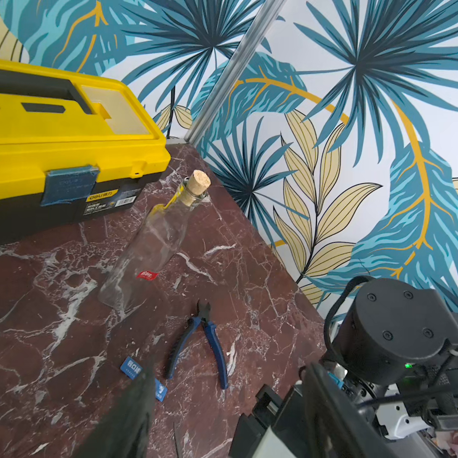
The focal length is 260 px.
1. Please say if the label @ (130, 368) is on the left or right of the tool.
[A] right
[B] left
[B]
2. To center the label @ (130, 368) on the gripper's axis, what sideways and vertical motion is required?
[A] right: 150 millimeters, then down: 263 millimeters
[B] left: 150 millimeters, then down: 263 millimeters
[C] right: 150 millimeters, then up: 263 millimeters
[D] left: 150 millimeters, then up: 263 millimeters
[B]
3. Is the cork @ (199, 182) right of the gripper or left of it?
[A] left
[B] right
[A]
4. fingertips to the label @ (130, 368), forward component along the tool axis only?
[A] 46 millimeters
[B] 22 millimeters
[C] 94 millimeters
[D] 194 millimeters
[D]
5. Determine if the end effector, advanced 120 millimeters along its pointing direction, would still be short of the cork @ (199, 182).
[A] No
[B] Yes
[B]
